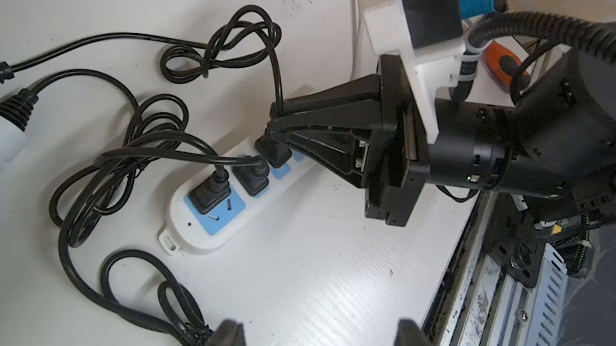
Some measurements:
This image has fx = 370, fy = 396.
To shove the white power strip toward the middle of the image, which side of it do you press on, left or right? Answer: left
Annotating this image, I draw a line starting at the gripper and ending at the black plug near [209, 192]. Does it head left or right? Answer: left
From the camera's view, to sweep the white power strip away from the gripper, do you sweep to the left? Answer: yes
To keep clear of the black plug, which way should the gripper head, right or left, from the camera's view? Answer: right
